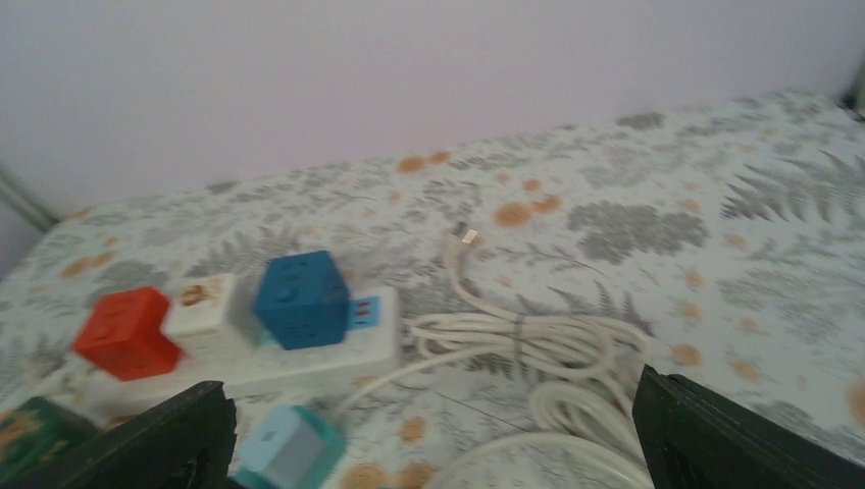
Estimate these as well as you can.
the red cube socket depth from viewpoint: 36 cm
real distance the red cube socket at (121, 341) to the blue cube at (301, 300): 16 cm
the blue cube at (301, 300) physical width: 8 cm
